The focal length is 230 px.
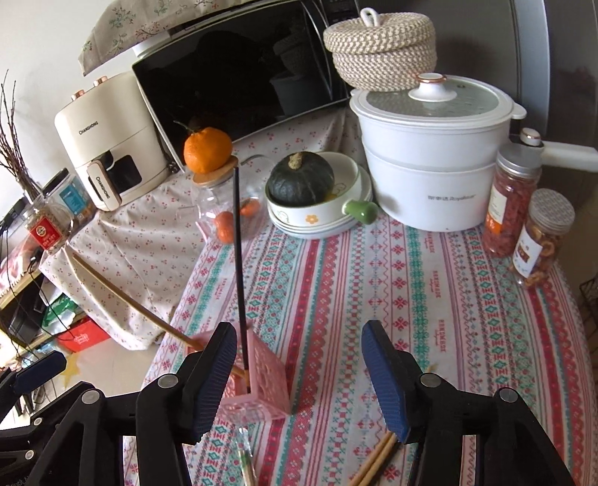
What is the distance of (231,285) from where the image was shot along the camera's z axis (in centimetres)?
42.1

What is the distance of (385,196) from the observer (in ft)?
1.28

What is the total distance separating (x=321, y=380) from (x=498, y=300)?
0.24m

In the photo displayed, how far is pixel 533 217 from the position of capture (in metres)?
0.21

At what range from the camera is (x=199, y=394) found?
0.232ft

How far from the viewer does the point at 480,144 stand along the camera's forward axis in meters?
0.25

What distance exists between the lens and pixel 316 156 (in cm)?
40.7

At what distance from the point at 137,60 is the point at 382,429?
65.5 centimetres

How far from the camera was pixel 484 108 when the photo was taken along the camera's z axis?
0.25m

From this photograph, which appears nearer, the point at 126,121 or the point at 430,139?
the point at 430,139

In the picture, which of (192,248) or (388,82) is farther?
(192,248)

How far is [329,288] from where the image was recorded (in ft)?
1.22

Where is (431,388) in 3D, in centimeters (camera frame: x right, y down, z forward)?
(4.2, 4.5, 7.4)

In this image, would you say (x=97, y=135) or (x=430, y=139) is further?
(x=97, y=135)

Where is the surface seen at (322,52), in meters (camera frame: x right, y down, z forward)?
(0.045, -0.406, 0.456)

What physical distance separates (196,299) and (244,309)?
22.3 cm

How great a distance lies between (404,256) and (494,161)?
182mm

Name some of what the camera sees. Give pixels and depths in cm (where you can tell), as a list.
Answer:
- wooden chopstick (127, 301)
- patterned chopstick (245, 464): 23.0 cm
- pink perforated holder (258, 385): 20.6 cm
- black chopstick (238, 258)
